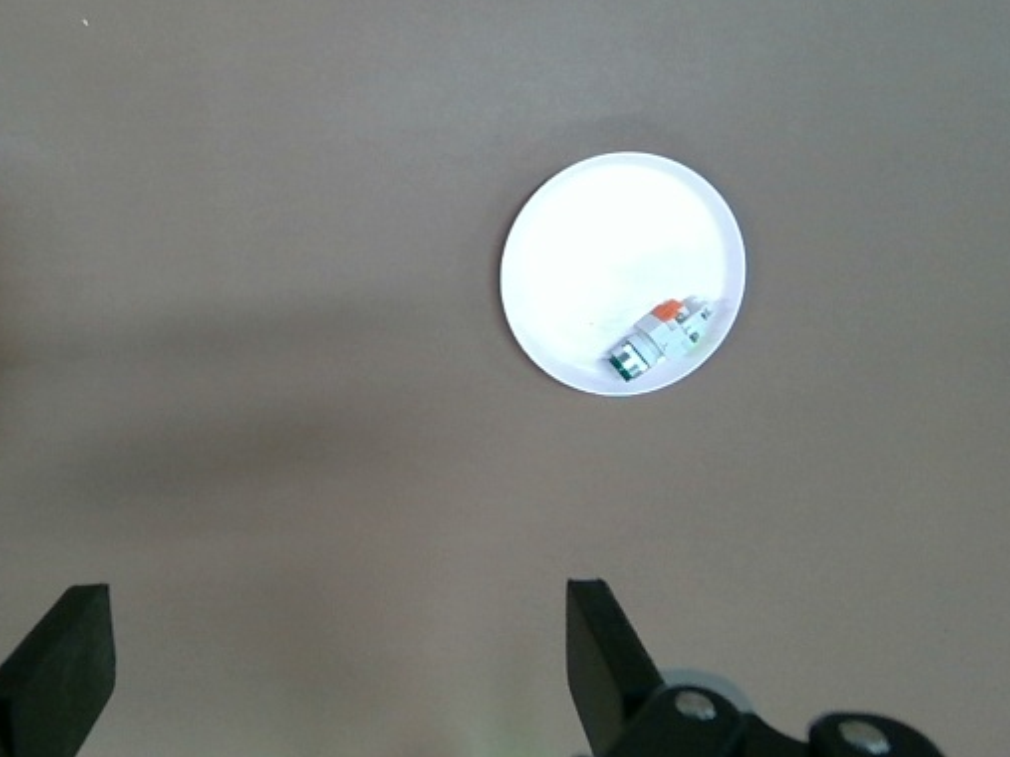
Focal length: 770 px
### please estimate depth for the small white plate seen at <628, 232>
58.9 centimeters.

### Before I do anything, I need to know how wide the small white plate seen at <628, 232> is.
18.6 centimeters.

